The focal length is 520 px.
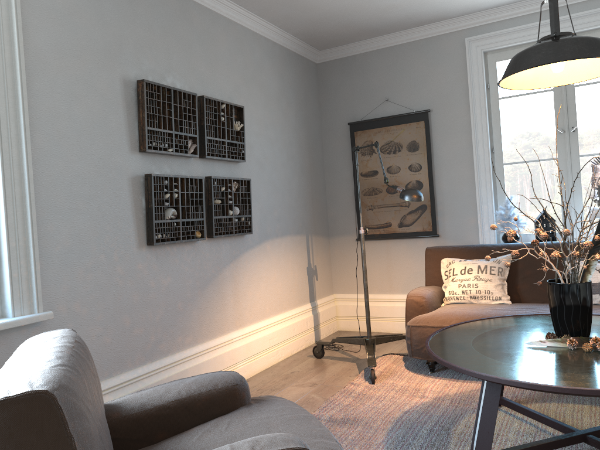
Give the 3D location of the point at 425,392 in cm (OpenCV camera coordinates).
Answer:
(76, 104, 314)

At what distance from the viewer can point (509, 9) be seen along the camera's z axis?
14.0 feet

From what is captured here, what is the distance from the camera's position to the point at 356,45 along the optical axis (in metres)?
4.90

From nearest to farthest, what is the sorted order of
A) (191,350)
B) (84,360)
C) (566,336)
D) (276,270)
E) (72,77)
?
(84,360) → (566,336) → (72,77) → (191,350) → (276,270)

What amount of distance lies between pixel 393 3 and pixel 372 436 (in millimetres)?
3142

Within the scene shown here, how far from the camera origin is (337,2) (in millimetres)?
3935

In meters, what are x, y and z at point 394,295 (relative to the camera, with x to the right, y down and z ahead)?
(0.88, 0.69, 4.86)

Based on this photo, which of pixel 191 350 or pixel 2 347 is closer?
pixel 2 347

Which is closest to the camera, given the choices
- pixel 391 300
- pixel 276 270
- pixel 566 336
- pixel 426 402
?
pixel 566 336

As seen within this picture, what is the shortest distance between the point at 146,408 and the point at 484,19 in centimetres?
406

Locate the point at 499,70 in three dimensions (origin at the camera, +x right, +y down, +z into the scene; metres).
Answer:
(1.69, -1.28, 4.39)

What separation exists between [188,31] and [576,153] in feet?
10.2

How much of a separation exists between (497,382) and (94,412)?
1.36 metres

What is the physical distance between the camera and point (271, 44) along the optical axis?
14.5 ft

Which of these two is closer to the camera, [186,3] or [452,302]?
[186,3]

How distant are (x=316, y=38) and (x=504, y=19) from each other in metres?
1.60

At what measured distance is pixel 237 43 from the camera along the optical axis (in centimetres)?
397

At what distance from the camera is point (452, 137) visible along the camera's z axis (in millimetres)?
4561

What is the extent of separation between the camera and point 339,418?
2774 millimetres

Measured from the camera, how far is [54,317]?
8.11 ft

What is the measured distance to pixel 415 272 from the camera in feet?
15.6

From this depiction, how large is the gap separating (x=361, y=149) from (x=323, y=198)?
0.60m

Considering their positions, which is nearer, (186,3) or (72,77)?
(72,77)
